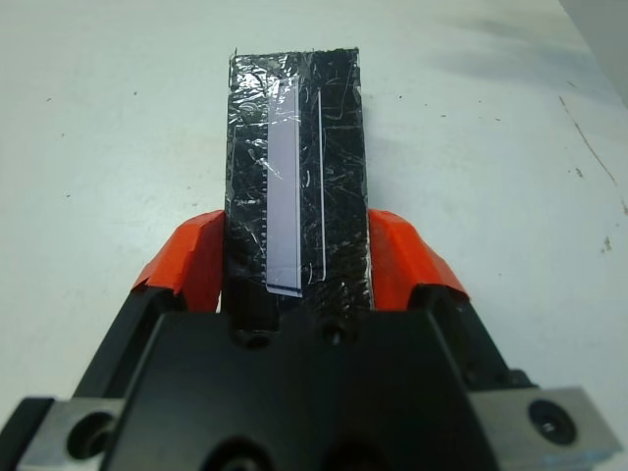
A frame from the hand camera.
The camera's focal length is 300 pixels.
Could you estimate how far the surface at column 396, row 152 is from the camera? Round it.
18 cm.
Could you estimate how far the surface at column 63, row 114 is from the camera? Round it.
19 cm.
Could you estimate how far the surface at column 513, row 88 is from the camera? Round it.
22 cm.
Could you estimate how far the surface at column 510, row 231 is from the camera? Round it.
16 cm.
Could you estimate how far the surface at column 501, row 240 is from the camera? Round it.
15 cm.
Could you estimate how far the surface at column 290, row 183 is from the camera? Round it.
12 cm.
